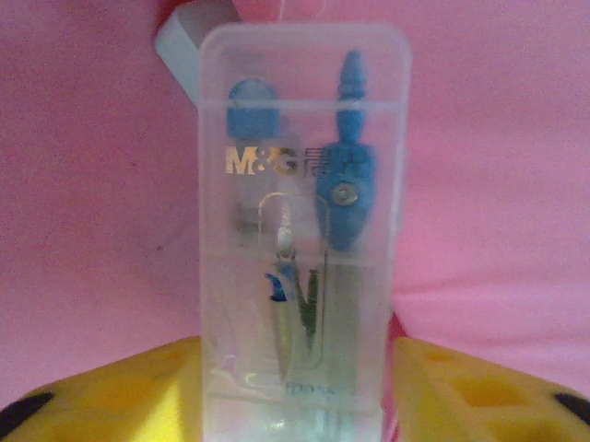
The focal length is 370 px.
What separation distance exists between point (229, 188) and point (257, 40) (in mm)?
36

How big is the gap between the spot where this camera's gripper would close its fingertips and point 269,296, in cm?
2.1

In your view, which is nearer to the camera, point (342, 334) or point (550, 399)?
point (550, 399)

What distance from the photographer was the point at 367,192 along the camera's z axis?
0.081 m

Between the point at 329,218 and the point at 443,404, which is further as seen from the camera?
the point at 329,218

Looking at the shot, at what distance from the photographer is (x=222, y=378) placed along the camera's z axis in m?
0.085

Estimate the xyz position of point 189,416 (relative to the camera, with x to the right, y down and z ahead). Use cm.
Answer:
(-2.2, 4.0, 7.6)

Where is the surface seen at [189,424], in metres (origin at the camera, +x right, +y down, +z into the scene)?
(-0.022, 0.042, 0.076)

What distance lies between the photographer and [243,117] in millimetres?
82

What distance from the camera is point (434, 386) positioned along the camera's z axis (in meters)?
0.067

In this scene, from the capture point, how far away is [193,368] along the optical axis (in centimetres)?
7.7

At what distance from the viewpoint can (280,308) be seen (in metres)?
0.084

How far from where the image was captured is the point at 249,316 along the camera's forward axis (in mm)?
85

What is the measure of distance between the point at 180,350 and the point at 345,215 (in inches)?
1.88

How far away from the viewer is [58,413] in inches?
2.29

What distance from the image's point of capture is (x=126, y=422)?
5.7 cm

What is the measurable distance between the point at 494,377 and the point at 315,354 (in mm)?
37

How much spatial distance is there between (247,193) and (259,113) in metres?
0.018

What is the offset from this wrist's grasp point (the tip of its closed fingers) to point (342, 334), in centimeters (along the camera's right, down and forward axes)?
(1.0, -0.8, -1.0)

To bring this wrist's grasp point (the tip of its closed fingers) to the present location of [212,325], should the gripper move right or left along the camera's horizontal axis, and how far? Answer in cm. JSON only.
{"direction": "left", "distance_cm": 2.0}

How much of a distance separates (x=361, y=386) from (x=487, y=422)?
1.27 inches

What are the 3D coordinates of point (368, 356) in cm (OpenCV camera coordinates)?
(1.8, 3.1, 8.5)

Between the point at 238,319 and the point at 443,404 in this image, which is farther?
the point at 238,319
